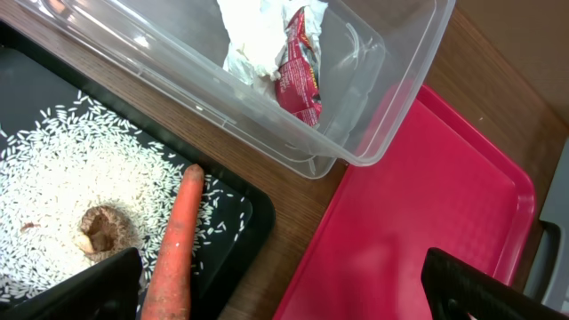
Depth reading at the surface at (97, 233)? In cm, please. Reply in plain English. 21.6 cm or so.
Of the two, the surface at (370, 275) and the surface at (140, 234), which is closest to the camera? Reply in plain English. The closer one is the surface at (140, 234).
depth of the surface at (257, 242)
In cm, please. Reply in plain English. Roughly 26.5 cm from the viewpoint.
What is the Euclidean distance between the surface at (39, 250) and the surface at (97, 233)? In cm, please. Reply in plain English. They're about 5.3 cm apart.
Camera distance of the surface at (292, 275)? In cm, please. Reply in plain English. The depth is 30.0 cm.
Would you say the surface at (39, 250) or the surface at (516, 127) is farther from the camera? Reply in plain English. The surface at (516, 127).
